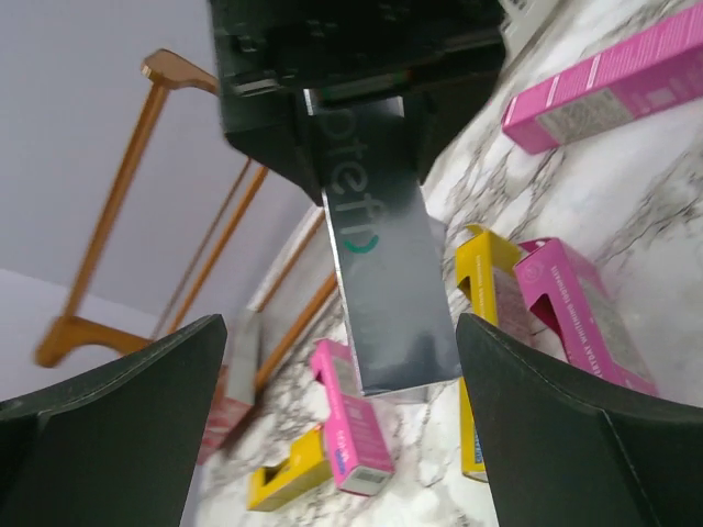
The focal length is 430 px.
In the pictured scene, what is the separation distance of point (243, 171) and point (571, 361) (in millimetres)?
505

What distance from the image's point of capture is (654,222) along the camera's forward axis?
0.24 meters

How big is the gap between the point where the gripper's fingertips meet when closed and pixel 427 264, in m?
0.05

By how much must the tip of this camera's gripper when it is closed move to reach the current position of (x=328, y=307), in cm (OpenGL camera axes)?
(-2.7, -3.3, -41.6)

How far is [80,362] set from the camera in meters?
0.78

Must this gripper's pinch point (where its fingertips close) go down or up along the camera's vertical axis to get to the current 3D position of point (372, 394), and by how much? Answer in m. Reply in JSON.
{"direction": "down", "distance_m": 0.031}

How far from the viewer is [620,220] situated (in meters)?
0.26

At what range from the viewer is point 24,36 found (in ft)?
1.99

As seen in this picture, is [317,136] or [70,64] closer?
[317,136]

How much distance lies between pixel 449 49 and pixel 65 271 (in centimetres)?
95.5

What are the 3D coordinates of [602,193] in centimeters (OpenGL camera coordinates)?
(16.2, 4.9, -27.8)

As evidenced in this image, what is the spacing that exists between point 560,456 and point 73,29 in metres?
0.79

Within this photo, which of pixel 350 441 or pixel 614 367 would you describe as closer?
pixel 614 367

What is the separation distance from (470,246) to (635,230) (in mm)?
102

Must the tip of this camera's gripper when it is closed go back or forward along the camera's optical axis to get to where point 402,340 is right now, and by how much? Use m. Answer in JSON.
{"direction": "forward", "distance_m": 0.024}

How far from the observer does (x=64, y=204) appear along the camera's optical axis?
30.26 inches

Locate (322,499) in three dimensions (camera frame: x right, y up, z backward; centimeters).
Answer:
(-3.1, -22.0, -40.8)

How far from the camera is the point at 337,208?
0.19m

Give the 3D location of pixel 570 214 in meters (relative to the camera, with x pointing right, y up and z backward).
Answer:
(0.148, 0.037, -0.293)

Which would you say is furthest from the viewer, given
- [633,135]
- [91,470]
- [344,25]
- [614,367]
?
[633,135]

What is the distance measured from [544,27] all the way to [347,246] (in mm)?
360

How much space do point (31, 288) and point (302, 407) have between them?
2.167ft

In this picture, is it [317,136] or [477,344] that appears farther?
[317,136]

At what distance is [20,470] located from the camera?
61mm

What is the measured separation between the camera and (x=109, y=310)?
896 millimetres

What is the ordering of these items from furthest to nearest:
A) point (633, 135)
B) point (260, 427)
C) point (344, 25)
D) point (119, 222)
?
point (119, 222) → point (260, 427) → point (633, 135) → point (344, 25)

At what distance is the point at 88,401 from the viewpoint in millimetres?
76
